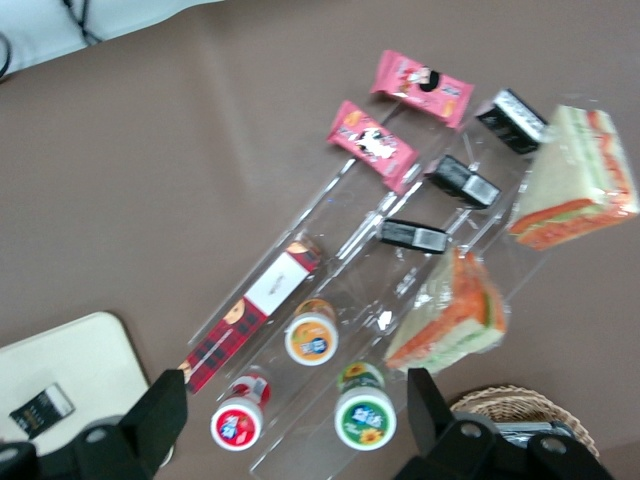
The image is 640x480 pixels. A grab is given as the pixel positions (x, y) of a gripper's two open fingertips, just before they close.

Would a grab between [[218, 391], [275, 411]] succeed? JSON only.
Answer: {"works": true}

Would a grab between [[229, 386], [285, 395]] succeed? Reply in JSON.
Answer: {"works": false, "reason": "slips"}

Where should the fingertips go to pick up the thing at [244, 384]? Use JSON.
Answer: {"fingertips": [[212, 399], [271, 427]]}

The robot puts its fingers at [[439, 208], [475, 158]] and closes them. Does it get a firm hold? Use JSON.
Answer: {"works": true}

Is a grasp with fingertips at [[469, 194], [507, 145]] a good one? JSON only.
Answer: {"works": false, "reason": "finger_hits_object"}

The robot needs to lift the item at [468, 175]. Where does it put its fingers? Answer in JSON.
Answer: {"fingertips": [[444, 203], [470, 164]]}

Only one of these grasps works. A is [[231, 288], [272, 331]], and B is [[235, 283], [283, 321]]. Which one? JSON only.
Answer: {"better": "A", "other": "blocked"}

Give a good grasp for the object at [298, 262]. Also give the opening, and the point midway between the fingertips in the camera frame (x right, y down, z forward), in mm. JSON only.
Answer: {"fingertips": [[235, 294], [269, 326]], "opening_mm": 61, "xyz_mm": [-93, 91, 500]}

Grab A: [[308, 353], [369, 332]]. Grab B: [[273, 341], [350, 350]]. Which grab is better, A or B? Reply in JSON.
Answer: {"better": "B", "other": "finger_hits_object"}

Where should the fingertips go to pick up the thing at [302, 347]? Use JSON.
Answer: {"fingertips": [[281, 323], [346, 339]]}

